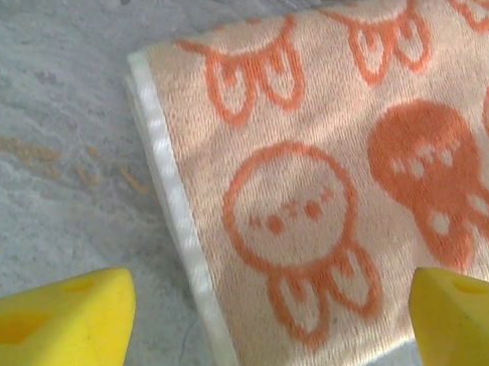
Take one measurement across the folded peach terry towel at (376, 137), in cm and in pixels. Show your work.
Actual size: about 11.6 cm
Opposite edges: (351, 2), (407, 302)
Size in the image = sqrt((407 - 351)^2 + (302 - 2)^2) = 305 px
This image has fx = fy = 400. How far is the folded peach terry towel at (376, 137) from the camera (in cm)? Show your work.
Depth = focal length * actual size / size in the image = 400 * 11.6 / 305 = 15.2 cm
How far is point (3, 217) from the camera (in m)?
0.132
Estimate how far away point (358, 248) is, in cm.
13.7
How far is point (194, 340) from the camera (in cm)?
13.6
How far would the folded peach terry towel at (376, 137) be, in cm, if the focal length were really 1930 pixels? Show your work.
Depth = focal length * actual size / size in the image = 1930 * 11.6 / 305 = 73.4 cm
